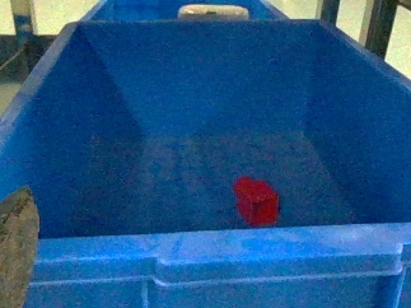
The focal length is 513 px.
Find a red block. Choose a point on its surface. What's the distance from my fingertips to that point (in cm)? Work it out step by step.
Where the fingertips would meet: at (248, 207), depth ~ 10.1 cm
Red block: at (256, 203), depth ~ 53.4 cm
Ahead = object depth - fingertip depth = 53.4 - 10.1 = 43.3 cm
Right of the fingertips ~ 4.6 cm
Down from the fingertips ~ 9.3 cm
Total distance = sqrt(ahead**2 + right**2 + down**2) = sqrt(43.3**2 + 4.6**2 + 9.3**2) = 44.5 cm
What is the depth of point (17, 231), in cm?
8.7
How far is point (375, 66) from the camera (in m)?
0.529
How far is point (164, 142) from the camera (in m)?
0.722
